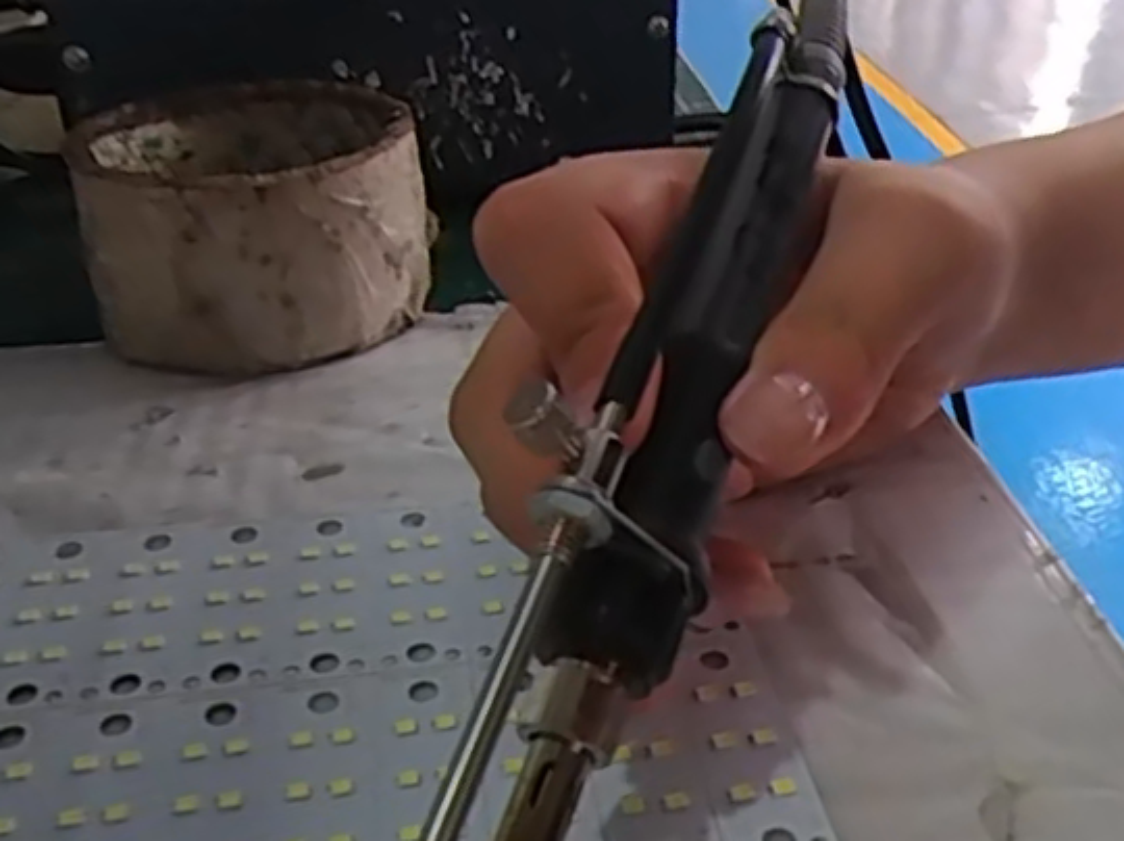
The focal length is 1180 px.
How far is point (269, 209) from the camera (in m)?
0.281
